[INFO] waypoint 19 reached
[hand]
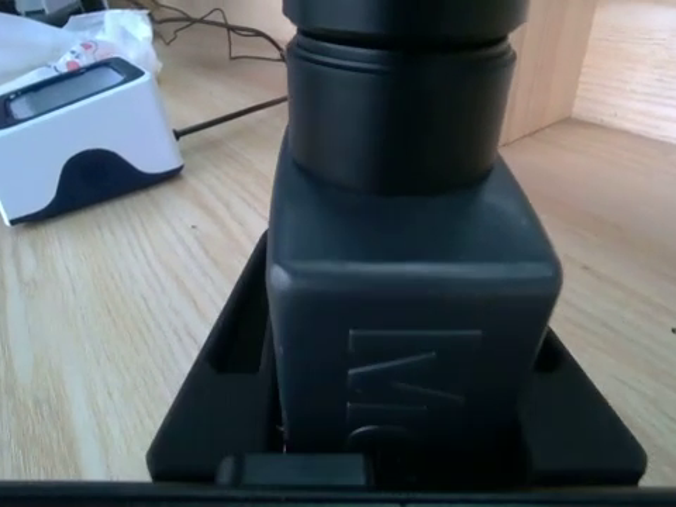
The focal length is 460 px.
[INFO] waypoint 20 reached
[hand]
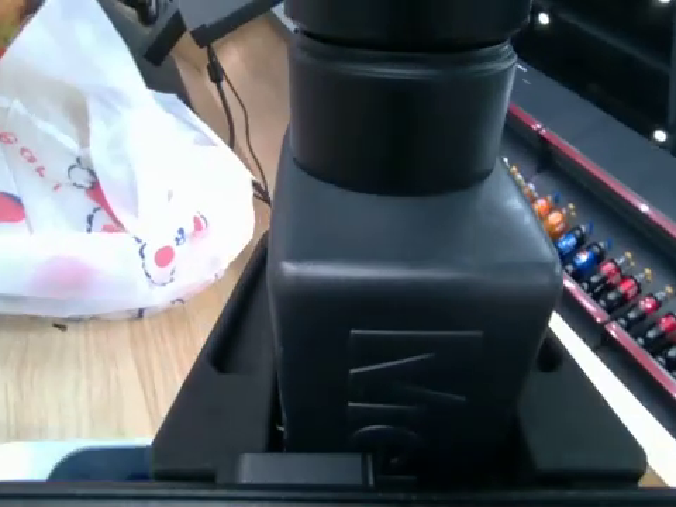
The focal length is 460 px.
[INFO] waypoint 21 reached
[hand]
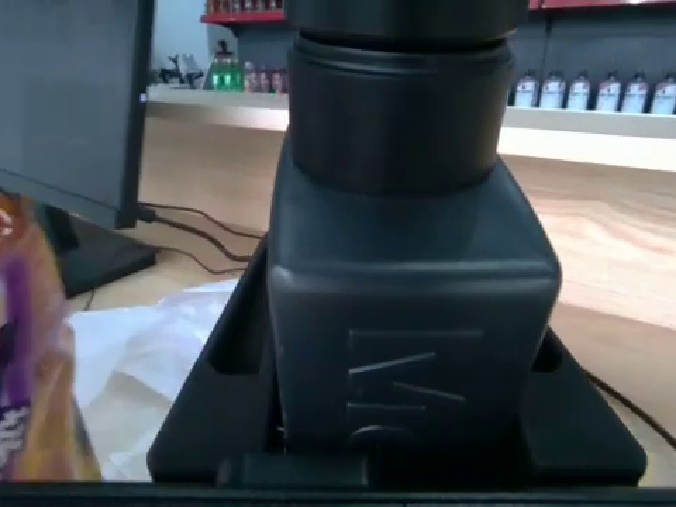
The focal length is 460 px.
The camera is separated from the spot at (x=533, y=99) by 1.675 m.
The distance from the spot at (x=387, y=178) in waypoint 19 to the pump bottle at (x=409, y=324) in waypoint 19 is 0.022 m.
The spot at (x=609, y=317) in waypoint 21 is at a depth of 0.444 m.
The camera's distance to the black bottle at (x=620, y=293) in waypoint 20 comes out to 1.858 m.
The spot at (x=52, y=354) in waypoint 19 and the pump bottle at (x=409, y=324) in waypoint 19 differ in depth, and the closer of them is the pump bottle at (x=409, y=324) in waypoint 19.
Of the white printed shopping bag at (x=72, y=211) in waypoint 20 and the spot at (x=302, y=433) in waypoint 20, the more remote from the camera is the white printed shopping bag at (x=72, y=211) in waypoint 20.
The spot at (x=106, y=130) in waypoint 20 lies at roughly 0.314 m from the camera.
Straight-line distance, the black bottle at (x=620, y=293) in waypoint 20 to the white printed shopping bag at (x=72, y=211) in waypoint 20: 2.073 m.
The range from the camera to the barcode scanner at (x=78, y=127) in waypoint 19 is 0.268 m.
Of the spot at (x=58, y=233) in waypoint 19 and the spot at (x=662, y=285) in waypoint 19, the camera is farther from the spot at (x=58, y=233) in waypoint 19.
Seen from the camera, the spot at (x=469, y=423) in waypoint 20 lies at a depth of 0.070 m.
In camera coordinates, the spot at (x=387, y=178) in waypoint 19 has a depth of 0.068 m.
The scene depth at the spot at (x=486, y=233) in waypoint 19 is 0.064 m.
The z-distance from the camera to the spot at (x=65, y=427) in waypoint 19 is 0.161 m.
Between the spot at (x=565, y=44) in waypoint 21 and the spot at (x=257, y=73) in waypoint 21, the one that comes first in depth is the spot at (x=565, y=44) in waypoint 21.
